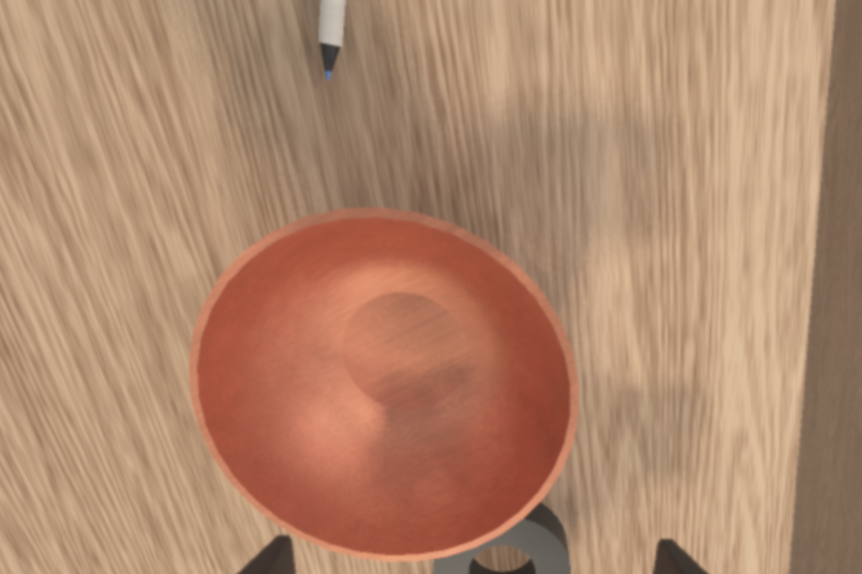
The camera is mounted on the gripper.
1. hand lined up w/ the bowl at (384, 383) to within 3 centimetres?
Nope
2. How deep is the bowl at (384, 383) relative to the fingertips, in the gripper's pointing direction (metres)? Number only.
0.134
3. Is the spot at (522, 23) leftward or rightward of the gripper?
right
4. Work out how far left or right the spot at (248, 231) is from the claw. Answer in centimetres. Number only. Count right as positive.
-9.3
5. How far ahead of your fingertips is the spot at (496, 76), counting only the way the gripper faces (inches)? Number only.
5.3
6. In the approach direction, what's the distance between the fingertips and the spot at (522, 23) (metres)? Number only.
0.135
